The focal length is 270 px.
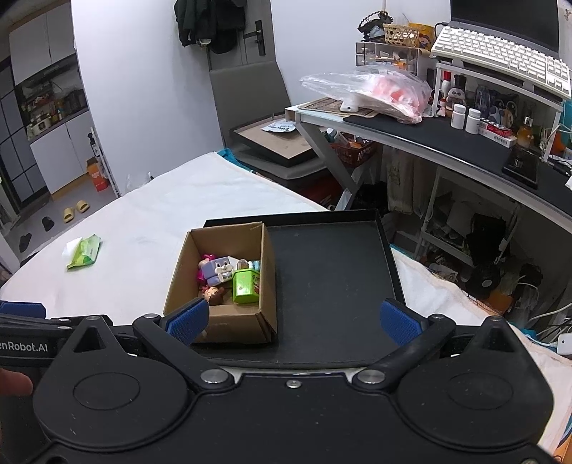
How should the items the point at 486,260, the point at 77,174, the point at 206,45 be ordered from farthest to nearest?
the point at 77,174 > the point at 206,45 > the point at 486,260

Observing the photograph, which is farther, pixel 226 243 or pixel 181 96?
pixel 181 96

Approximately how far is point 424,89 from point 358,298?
0.506 metres

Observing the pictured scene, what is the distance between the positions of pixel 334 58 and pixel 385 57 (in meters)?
0.382

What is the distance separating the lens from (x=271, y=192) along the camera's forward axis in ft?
2.354

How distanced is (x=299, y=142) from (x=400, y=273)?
0.698 m

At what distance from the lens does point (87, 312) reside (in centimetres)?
44.4

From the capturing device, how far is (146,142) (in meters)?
1.524

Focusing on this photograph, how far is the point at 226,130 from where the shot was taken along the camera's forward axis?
3.385 ft

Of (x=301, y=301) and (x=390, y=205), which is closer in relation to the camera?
(x=301, y=301)

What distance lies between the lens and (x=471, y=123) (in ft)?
1.472

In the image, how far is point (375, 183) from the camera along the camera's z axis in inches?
40.69

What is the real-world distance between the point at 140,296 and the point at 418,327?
0.538 metres

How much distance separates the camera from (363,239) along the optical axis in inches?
21.53

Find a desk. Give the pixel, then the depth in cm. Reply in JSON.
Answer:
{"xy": [447, 143], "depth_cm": 41.3}

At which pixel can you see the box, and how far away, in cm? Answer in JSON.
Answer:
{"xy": [266, 264], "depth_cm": 42.9}

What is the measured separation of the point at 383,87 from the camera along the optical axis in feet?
1.582

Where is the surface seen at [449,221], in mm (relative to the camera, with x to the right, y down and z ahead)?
(517, -45, 779)

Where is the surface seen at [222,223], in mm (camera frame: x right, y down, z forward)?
(-167, -26, 601)
